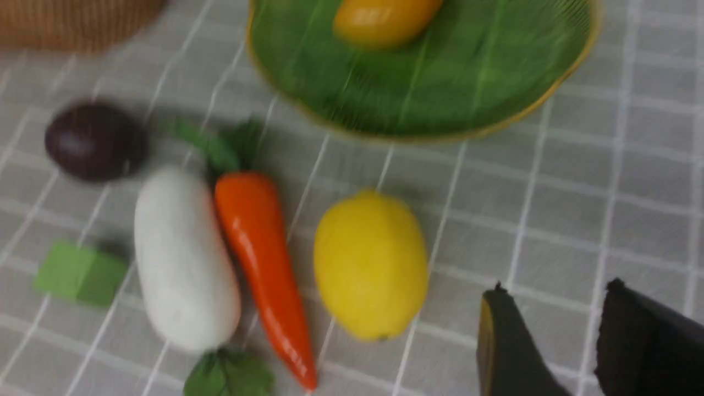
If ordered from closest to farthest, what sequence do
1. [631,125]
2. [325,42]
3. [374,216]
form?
[374,216], [631,125], [325,42]

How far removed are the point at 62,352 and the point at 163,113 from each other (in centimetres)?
18.7

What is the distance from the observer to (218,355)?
28.6cm

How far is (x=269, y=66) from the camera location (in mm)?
374

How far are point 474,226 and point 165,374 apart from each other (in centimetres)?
21.7

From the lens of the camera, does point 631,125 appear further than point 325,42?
No

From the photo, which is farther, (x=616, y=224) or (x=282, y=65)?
(x=282, y=65)

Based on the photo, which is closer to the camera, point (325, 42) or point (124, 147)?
point (124, 147)

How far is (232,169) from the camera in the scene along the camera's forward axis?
0.330 metres

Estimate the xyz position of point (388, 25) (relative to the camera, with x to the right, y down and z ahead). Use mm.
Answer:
(19, -132, 363)

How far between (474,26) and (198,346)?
1.008 feet

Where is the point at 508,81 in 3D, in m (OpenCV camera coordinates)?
(0.106, -0.092, 0.365)

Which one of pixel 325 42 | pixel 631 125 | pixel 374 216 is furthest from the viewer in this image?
pixel 325 42

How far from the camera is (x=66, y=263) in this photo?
1.018 ft

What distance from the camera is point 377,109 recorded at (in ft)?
1.219

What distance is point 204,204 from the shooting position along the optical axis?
30.7 cm

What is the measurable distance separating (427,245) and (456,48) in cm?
16.5

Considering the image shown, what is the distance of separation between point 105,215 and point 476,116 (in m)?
0.277

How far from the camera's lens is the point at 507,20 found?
1.280 ft

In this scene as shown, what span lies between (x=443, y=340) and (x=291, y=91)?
20.4cm

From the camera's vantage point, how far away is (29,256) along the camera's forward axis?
0.362 m

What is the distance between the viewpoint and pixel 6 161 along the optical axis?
40.4cm

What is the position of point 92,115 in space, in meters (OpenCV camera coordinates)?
(-0.178, -0.060, 0.330)
